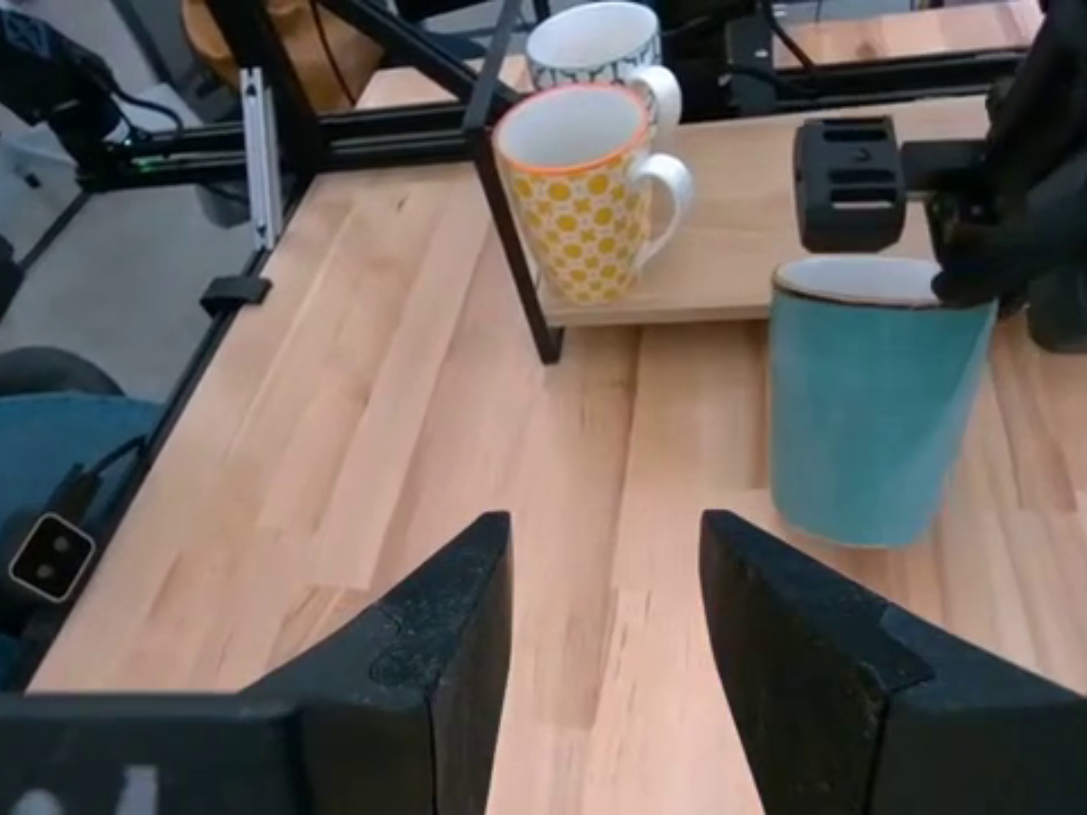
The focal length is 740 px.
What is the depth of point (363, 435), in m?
0.495
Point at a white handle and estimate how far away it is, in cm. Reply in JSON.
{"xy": [653, 82], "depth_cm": 43.0}
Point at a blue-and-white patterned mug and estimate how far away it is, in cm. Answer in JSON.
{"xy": [598, 44], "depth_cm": 44.2}
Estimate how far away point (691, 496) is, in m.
0.418
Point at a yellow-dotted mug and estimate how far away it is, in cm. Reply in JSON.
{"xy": [598, 179], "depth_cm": 37.6}
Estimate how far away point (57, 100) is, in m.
0.703
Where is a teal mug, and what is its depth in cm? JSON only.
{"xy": [879, 352], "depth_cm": 28.9}
